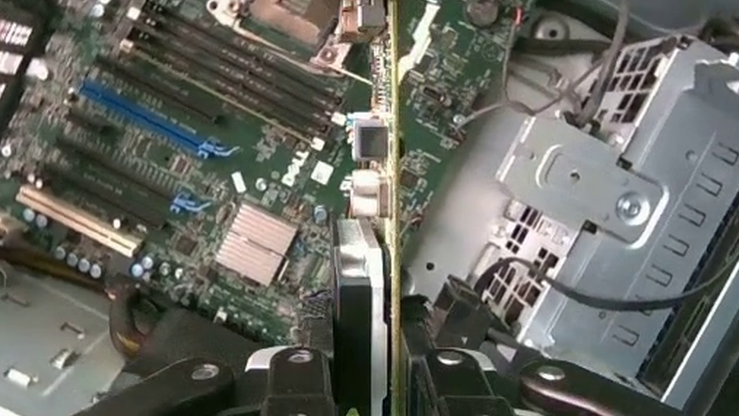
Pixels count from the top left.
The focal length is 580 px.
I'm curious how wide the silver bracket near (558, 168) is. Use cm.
4.8
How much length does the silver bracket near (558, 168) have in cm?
8.5
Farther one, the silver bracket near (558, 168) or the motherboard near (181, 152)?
motherboard
